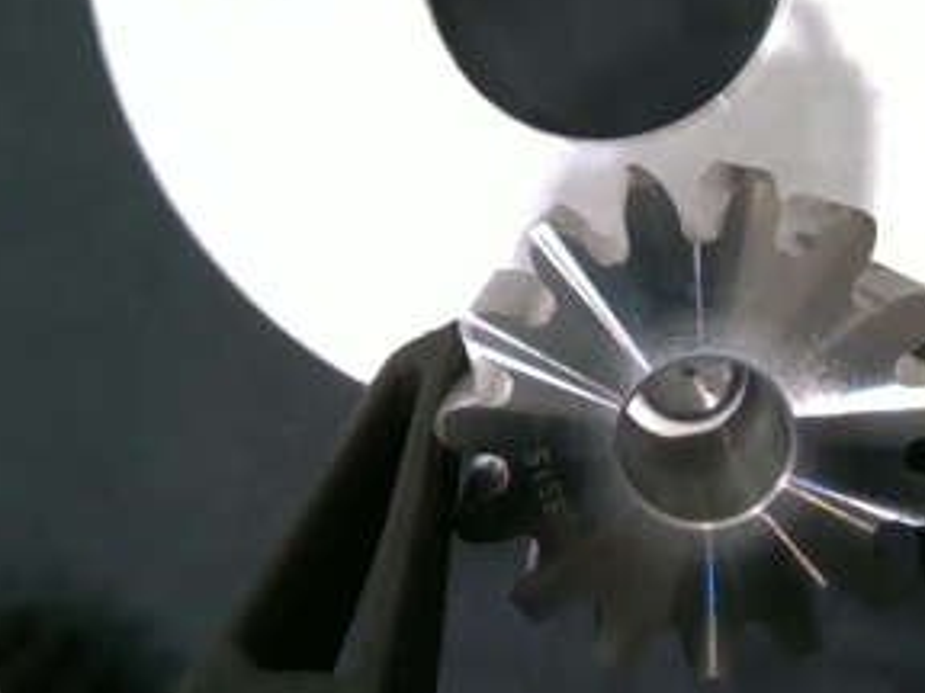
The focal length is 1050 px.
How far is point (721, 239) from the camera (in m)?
0.095
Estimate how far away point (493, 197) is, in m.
0.149
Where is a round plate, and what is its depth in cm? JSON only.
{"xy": [358, 187], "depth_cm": 14.8}
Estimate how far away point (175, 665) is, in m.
0.169
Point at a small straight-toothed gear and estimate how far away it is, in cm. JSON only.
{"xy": [602, 431], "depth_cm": 9.8}
